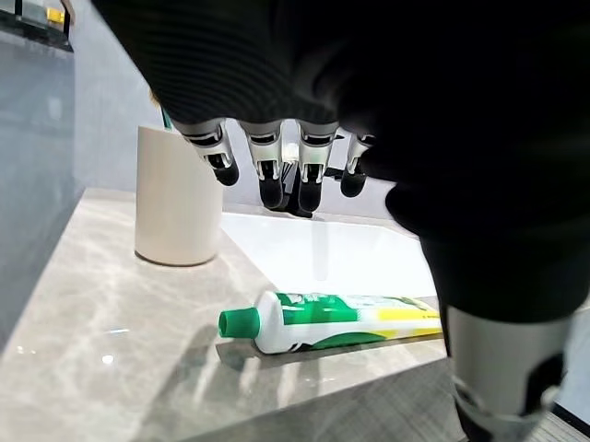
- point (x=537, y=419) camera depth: 3.0 inches
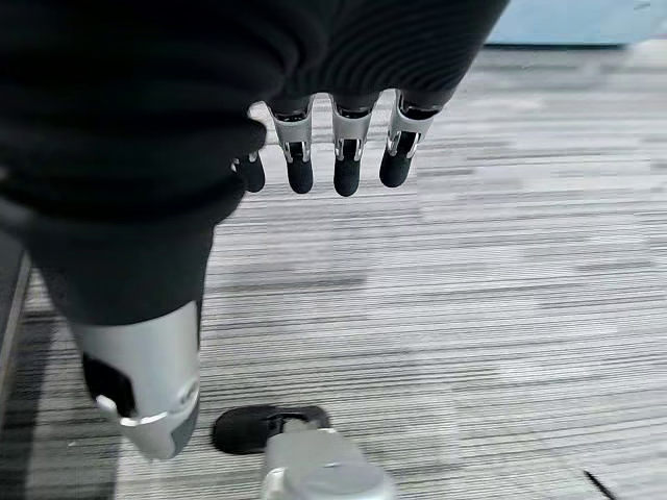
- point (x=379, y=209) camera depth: 26.8 inches
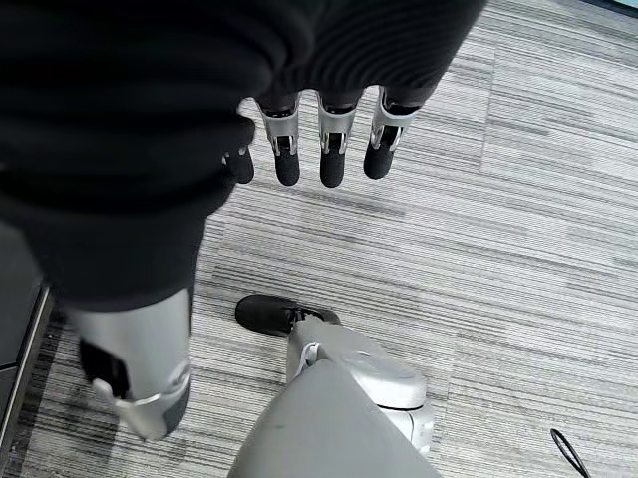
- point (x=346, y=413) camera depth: 6.2 inches
